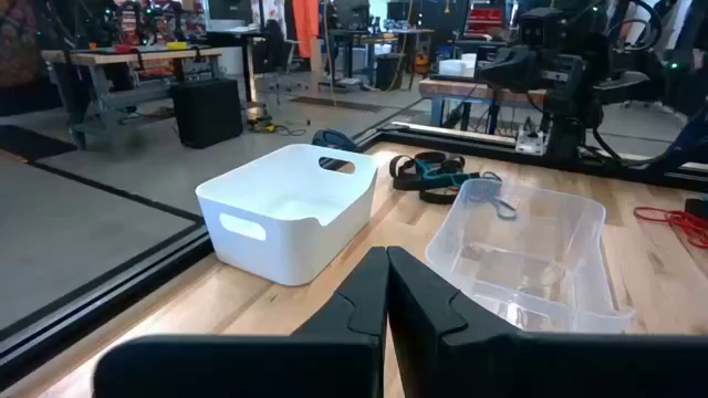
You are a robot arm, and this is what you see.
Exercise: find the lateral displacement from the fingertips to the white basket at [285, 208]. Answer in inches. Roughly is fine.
Best guess: 4 inches to the left.
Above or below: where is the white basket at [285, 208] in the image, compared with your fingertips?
The white basket at [285, 208] appears above the fingertips in the image.
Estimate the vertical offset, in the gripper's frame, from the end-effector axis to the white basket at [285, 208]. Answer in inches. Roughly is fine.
It's 5 inches down in the gripper's frame.
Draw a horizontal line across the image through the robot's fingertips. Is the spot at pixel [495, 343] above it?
No.
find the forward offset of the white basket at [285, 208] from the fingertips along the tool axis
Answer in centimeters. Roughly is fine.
Around 36 centimeters to go.
